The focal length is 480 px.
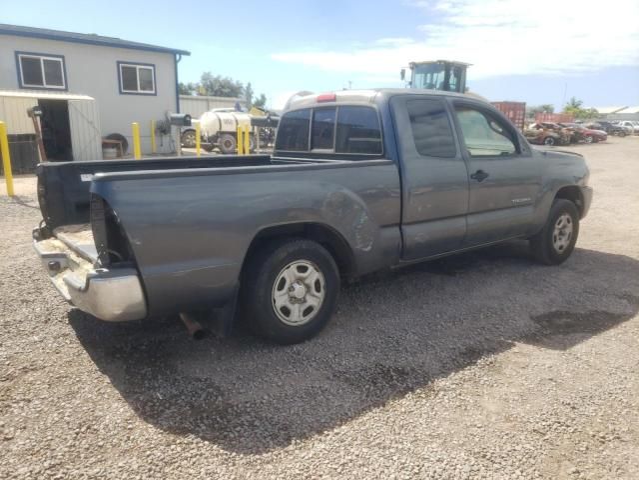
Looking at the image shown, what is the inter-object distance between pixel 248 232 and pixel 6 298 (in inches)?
107

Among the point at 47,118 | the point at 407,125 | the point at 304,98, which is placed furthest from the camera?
the point at 47,118

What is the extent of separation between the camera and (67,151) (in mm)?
15359

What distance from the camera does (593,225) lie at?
805cm

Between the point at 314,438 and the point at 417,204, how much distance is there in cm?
219

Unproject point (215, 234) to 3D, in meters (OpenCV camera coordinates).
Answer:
(-0.65, -0.03, 2.97)

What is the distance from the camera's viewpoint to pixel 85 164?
13.7 feet

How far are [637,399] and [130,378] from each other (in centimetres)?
321

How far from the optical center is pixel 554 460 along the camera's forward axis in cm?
243

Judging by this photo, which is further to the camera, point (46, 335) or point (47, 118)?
point (47, 118)

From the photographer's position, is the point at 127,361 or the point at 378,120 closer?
the point at 127,361

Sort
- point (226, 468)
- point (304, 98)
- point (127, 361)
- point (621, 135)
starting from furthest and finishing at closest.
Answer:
point (621, 135) > point (304, 98) > point (127, 361) > point (226, 468)

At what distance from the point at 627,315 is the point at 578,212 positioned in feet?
6.44

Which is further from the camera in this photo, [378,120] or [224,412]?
[378,120]

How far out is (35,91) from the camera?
16.2 metres

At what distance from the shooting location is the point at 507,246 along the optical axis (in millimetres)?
6570

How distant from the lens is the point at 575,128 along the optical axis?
34125 millimetres

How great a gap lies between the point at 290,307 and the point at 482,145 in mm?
2665

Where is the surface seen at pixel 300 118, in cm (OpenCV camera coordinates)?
(-20, -127, 501)

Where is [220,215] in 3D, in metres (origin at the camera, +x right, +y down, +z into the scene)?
(-0.62, -0.15, 2.97)

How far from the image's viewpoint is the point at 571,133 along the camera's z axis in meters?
32.8

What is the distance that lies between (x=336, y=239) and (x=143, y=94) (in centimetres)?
1754

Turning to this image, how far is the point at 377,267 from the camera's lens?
3.94 metres
